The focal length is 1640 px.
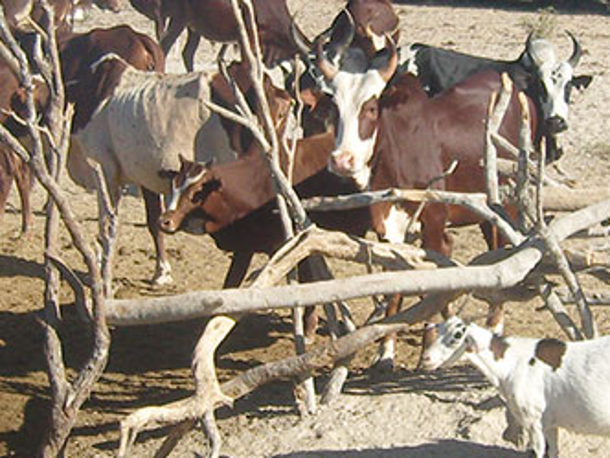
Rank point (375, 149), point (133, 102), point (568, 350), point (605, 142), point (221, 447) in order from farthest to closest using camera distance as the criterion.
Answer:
point (605, 142), point (133, 102), point (375, 149), point (221, 447), point (568, 350)

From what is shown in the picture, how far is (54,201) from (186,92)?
385 cm

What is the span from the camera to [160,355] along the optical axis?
30.3 feet

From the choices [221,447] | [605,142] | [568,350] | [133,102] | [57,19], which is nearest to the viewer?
[568,350]

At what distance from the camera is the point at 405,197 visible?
23.5 ft

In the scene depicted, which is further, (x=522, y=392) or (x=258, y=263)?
(x=258, y=263)

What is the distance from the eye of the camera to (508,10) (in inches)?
1419

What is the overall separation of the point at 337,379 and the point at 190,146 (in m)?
3.35

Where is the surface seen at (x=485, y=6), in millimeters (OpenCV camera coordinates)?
(4187, -5141, 37494)

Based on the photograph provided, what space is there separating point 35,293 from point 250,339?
2.04 meters

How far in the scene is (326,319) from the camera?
30.0 ft

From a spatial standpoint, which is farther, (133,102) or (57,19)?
(57,19)

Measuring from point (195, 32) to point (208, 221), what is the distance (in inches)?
455

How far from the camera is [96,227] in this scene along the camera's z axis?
1309 cm

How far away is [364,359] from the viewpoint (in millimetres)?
8512

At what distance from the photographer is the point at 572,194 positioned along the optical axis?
8.14 m

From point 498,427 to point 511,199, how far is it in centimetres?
184

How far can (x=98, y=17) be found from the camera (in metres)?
30.8

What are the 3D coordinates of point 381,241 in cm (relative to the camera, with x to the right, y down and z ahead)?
(37, 6, 791)

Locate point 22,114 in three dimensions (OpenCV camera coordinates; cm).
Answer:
(-216, -88, 1282)

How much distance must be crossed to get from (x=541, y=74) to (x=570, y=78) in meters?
0.37

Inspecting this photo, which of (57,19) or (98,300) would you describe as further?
(57,19)

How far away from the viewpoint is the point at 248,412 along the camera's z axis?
26.4 feet
